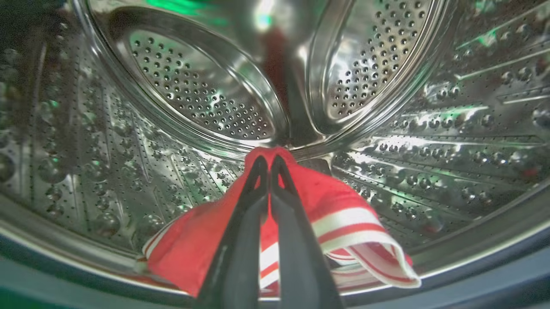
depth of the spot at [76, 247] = 0.12 m
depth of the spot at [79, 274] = 0.12 m
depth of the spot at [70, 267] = 0.12 m
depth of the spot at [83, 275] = 0.12 m
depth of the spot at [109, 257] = 0.14 m
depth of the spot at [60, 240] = 0.12 m
